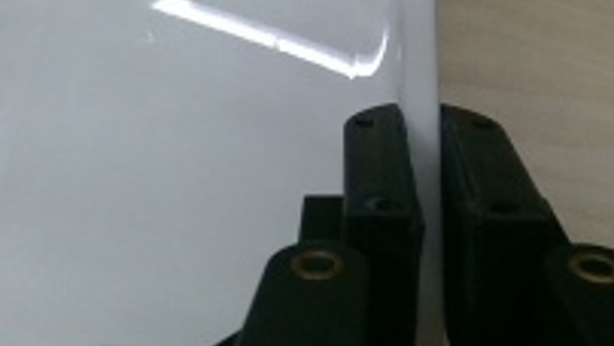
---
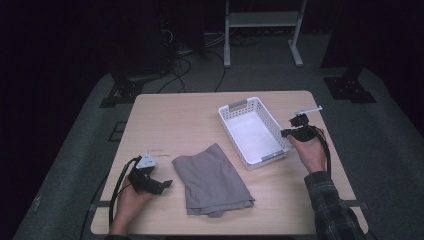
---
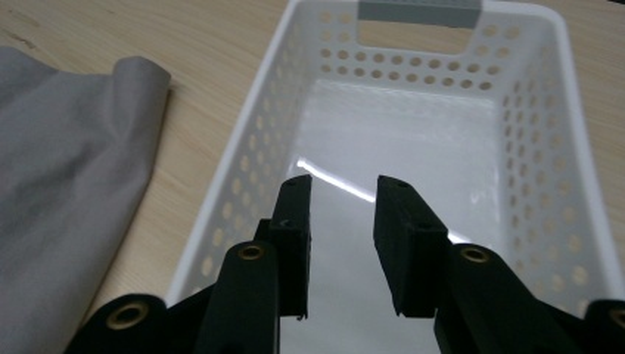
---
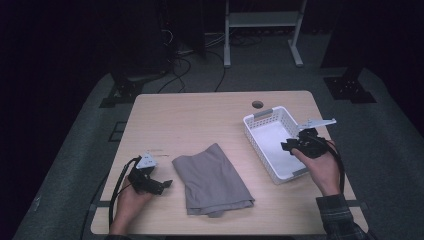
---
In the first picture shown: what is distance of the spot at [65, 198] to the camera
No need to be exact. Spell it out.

one hundred eighty-four millimetres

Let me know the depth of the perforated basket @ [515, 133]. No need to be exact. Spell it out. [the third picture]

two hundred eighteen millimetres

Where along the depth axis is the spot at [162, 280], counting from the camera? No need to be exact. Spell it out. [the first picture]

one hundred seventy-one millimetres

